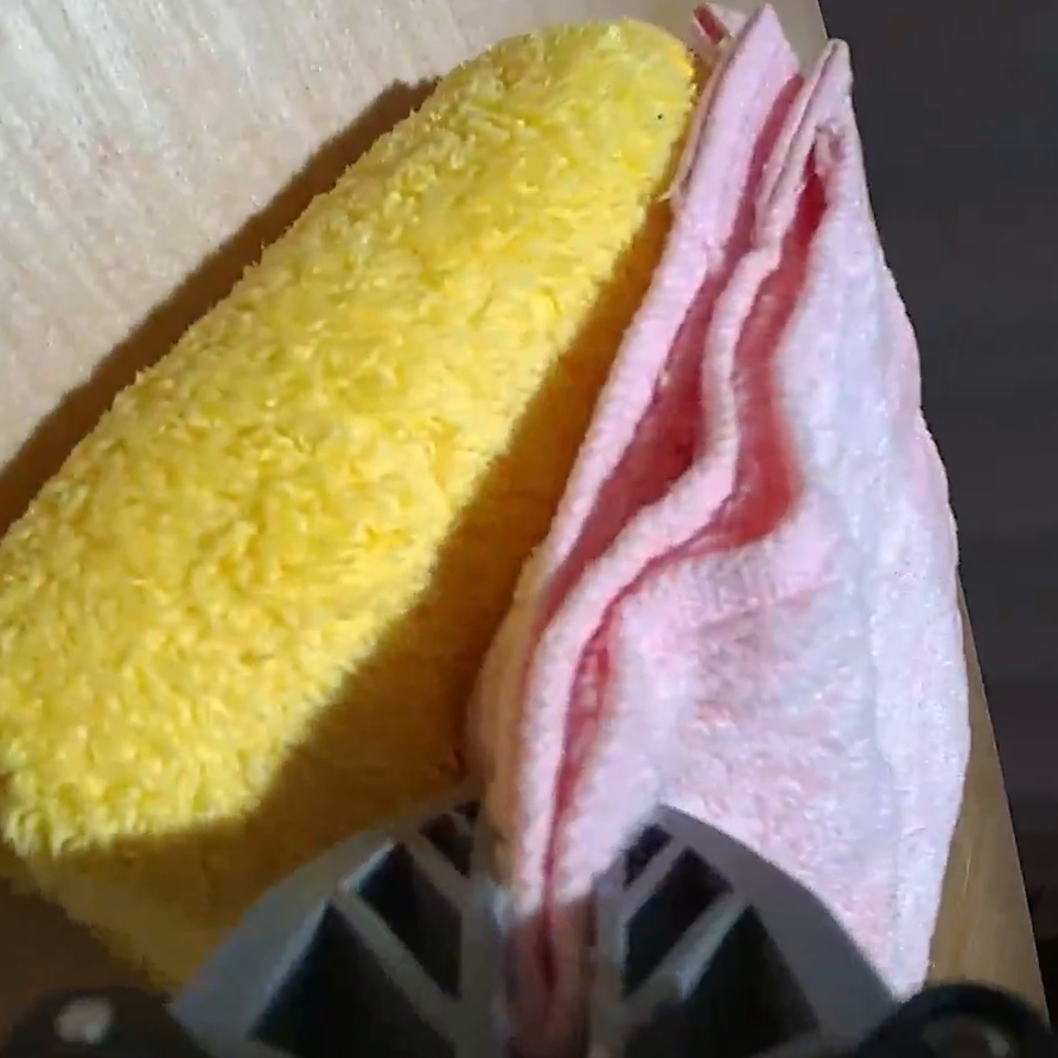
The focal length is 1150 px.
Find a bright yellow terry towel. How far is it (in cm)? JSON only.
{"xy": [215, 656], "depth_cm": 11.3}
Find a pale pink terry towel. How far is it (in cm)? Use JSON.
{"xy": [731, 631], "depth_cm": 13.3}
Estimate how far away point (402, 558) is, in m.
0.123
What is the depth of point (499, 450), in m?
0.131
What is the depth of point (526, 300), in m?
0.139
